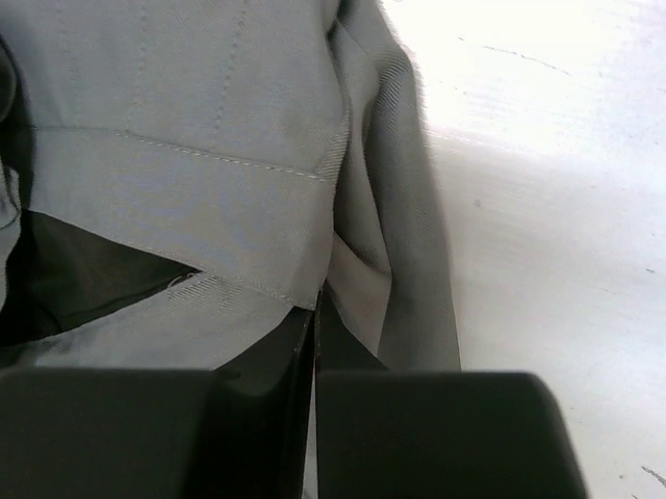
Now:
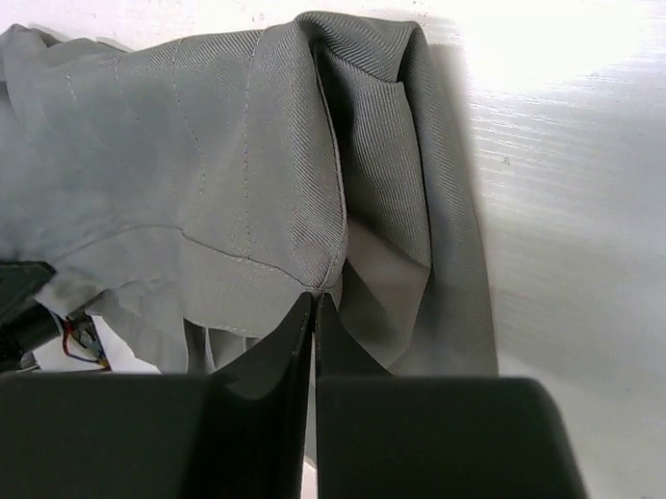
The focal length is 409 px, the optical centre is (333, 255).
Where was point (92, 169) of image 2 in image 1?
out of view
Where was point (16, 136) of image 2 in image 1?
out of view
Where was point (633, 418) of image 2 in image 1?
[581, 434]
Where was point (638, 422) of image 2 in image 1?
[584, 437]
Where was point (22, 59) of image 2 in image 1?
out of view
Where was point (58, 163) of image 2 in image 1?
out of view
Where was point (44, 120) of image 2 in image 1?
out of view
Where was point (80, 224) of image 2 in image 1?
out of view
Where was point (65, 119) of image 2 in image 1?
out of view
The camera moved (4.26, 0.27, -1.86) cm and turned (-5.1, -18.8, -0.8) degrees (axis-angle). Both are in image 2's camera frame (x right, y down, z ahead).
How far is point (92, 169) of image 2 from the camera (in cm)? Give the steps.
In image 1: out of view, so can't triangulate
Depth ≈ 26.4 cm
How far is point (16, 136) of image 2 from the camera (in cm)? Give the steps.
In image 1: out of view, so can't triangulate
Depth ≈ 28.0 cm
